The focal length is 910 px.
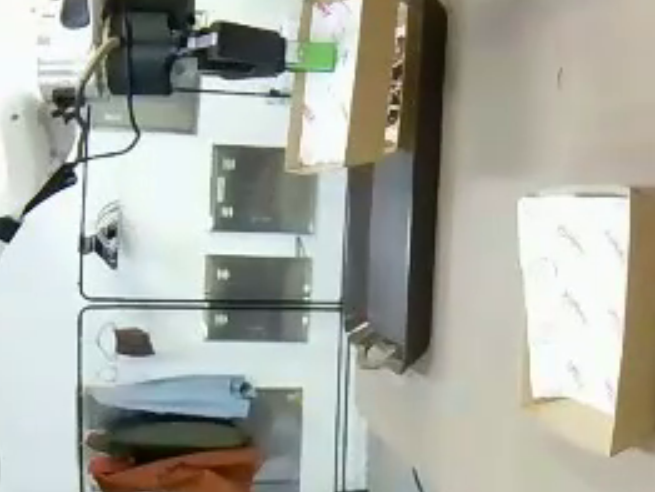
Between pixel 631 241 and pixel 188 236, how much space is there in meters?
3.944

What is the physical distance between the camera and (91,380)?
422.6 centimetres

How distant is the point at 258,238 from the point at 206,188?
0.348 metres

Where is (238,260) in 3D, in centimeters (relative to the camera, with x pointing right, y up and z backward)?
(-42.6, -6.8, -432.5)

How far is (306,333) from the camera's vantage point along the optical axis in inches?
170.45

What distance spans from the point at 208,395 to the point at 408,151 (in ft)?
11.641

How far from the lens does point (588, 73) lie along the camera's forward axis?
21.48 inches

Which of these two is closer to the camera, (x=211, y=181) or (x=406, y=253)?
(x=406, y=253)

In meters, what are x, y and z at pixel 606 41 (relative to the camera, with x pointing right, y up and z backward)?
(0.167, 0.128, -0.527)

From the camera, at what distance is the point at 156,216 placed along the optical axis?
429.4 centimetres

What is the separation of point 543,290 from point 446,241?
266 millimetres

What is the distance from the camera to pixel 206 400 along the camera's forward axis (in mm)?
4258

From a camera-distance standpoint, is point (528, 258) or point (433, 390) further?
point (433, 390)

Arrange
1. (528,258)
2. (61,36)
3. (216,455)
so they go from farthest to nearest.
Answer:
(216,455), (61,36), (528,258)

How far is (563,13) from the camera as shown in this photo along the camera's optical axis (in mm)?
588

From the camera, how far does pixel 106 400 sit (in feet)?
13.826

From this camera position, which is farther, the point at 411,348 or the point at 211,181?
the point at 211,181

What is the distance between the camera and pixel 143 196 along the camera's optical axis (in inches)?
169.08

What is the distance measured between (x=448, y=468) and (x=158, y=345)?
3596 mm

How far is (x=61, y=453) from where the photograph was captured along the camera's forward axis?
4.199 m

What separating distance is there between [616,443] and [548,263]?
135mm

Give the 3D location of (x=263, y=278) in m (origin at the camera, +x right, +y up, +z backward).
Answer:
(-0.307, -0.152, -4.333)

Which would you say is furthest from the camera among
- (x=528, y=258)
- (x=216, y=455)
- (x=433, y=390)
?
(x=216, y=455)
